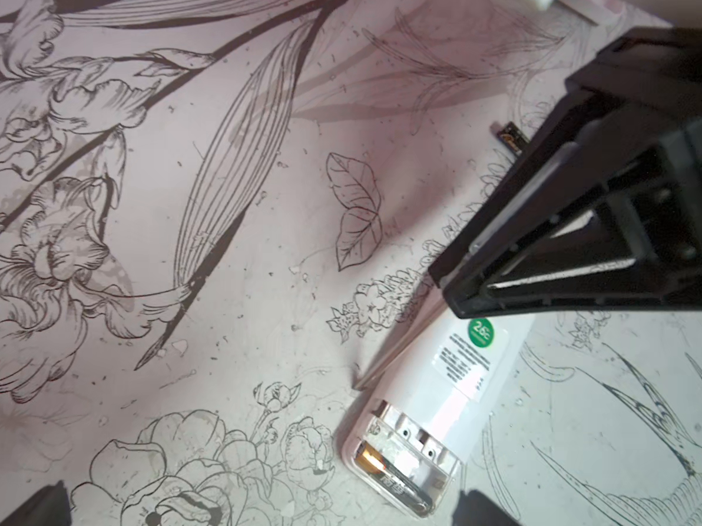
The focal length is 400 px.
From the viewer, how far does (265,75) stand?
0.776 feet

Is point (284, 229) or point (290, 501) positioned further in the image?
point (284, 229)

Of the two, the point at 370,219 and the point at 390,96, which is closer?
the point at 370,219

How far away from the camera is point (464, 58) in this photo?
29.7 cm

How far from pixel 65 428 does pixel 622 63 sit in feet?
0.85

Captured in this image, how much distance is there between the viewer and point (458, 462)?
0.710 feet

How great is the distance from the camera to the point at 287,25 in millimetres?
250

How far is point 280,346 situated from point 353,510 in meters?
0.09

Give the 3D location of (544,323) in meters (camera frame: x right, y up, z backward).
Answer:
(0.112, -0.035, -0.272)

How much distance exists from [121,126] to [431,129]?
7.36 inches

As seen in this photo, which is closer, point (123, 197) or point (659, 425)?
point (123, 197)

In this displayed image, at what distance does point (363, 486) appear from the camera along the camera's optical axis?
206mm

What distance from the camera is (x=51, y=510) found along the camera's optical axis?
7.2 cm

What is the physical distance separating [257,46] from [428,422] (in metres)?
0.22

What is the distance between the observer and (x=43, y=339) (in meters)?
0.16

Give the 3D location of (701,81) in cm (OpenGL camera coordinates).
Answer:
(9.7, 4.8, -14.5)

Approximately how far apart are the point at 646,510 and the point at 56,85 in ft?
1.32

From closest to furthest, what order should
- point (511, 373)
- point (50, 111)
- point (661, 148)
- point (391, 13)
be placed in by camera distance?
point (661, 148) → point (50, 111) → point (511, 373) → point (391, 13)

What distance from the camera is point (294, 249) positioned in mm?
219

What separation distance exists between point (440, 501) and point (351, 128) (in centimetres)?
20.2

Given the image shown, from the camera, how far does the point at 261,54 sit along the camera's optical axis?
239mm

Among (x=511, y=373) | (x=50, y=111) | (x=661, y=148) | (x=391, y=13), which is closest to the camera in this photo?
(x=661, y=148)

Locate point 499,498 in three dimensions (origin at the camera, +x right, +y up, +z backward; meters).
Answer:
(0.078, -0.121, -0.235)
